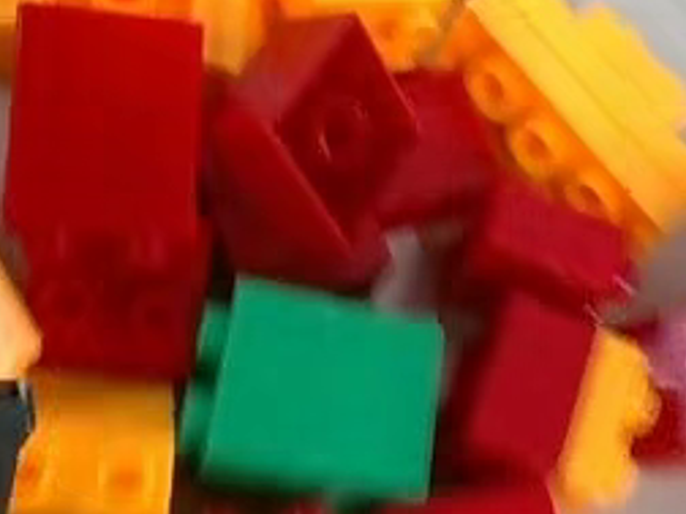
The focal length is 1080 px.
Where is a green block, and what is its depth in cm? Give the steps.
Location: (314, 390)
Endpoints: (198, 375), (438, 410)
Apparent size = √((438 - 198)² + (410 - 375)²) = 243 px
Physical size ≈ 3.9 cm
Distance from the camera = focal length × physical size / apparent size = 1080 × 3.9 / 243 = 17.3 cm
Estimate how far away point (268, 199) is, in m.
0.178
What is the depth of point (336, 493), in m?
0.168
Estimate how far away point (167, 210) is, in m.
0.165
